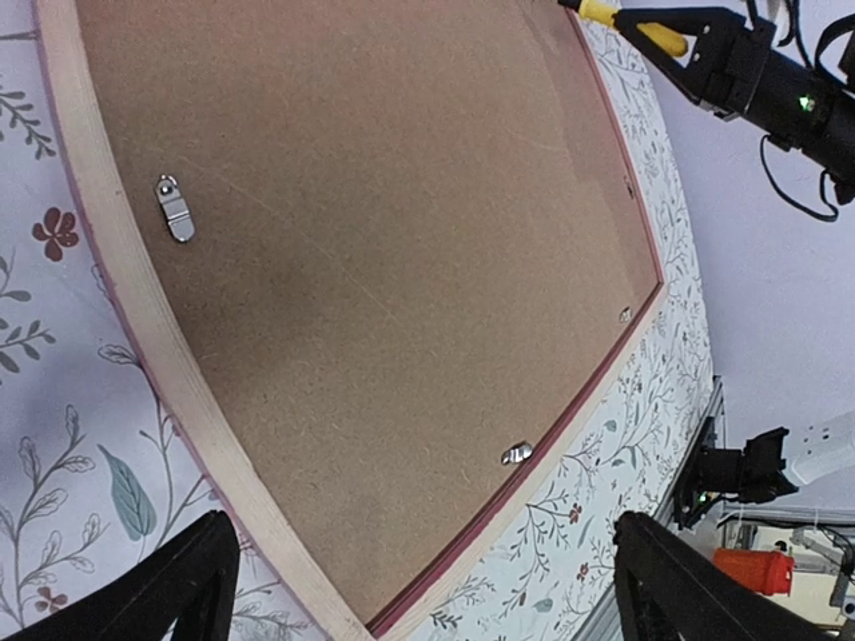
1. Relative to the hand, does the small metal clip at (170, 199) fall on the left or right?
left
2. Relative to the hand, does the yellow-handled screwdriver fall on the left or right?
right
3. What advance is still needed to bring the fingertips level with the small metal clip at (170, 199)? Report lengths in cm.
7.1
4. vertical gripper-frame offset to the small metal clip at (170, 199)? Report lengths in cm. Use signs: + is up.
6.5
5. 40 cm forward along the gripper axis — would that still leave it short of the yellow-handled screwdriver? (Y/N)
N.
